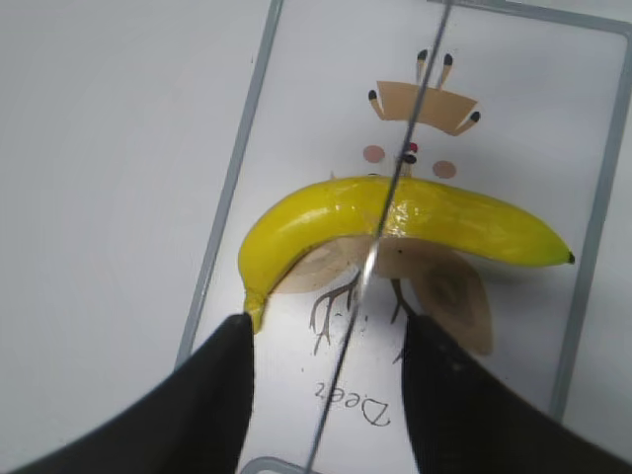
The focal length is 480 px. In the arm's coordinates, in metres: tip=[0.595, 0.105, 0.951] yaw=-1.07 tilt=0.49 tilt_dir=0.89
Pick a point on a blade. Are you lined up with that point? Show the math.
Blade: pixel (367, 269)
Where the gripper would land: (379, 302)
Gap right in the image ≈ -0.006 m
Gap up in the image ≈ 0.020 m
Image right, in the arm's axes = (cos(yaw), sin(yaw)) = (cos(-1.07), sin(-1.07)) = (0.480, -0.877)
Image up, in the arm's axes = (-sin(yaw), cos(yaw)) = (0.877, 0.480)
Move = gap right · image right + gap up · image up = -0.006 · (0.480, -0.877) + 0.020 · (0.877, 0.480) = (0.015, 0.015) m
Target = tip + move = (0.595, 0.105) + (0.015, 0.015) = (0.610, 0.120) m
Length of the move = √(0.015² + 0.015²) = 0.021 m
Lined up (within 0.02 m)? 0.021 ≥ 0.02, so no
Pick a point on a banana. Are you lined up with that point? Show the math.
Banana: pixel (472, 222)
Where the gripper would land: (379, 302)
Gap right in the image ≈ 0.051 m
Gap up in the image ≈ 0.045 m
Image right, in the arm's axes = (cos(yaw), sin(yaw)) = (cos(-1.07), sin(-1.07)) = (0.480, -0.877)
Image up, in the arm's axes = (-sin(yaw), cos(yaw)) = (0.877, 0.480)
Move = gap right · image right + gap up · image up = 0.051 · (0.480, -0.877) + 0.045 · (0.877, 0.480) = (0.064, -0.023) m
Target = tip + move = (0.595, 0.105) + (0.064, -0.023) = (0.659, 0.082) m
Length of the move = √(0.064² + (-0.023)²) = 0.068 m
Lined up (within 0.02 m)? 0.068 ≥ 0.02, so no
